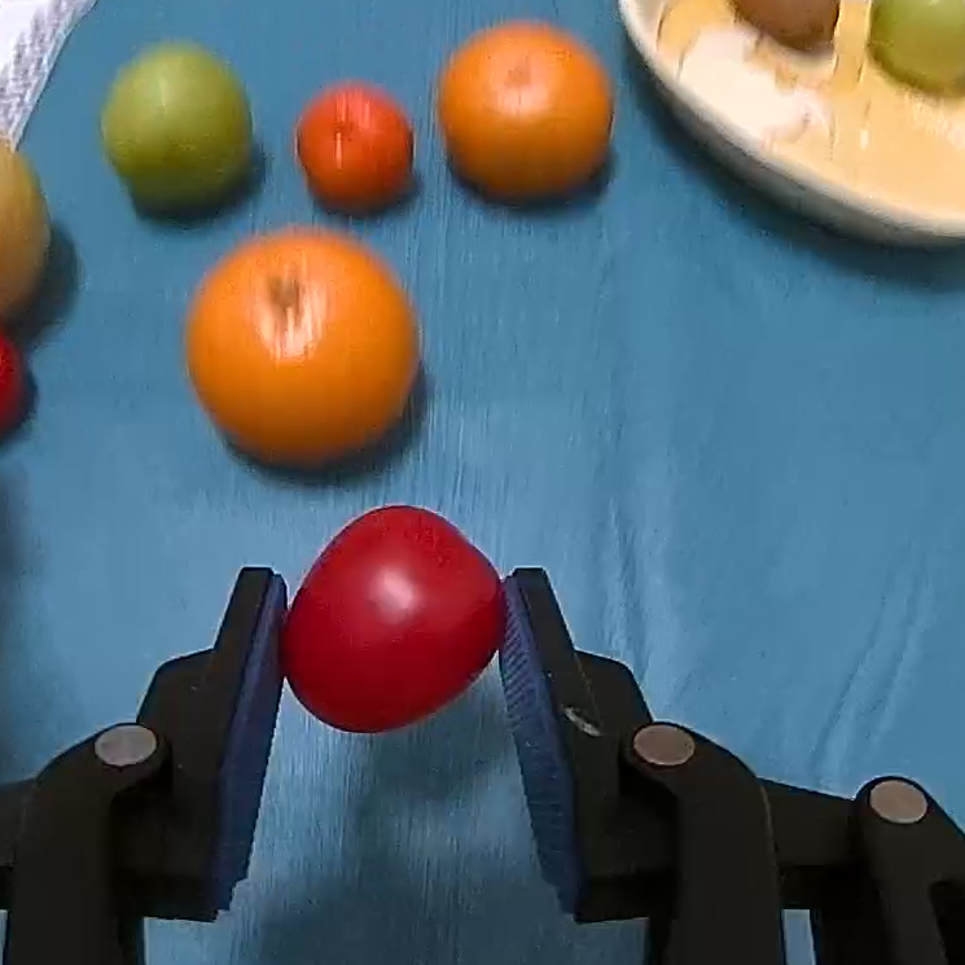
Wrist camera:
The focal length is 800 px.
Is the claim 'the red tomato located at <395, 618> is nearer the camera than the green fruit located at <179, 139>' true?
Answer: yes
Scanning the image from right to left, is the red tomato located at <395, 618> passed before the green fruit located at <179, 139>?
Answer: yes
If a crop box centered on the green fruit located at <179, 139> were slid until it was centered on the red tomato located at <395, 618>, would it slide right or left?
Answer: right
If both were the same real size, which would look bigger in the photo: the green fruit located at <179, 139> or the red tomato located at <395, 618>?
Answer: the red tomato
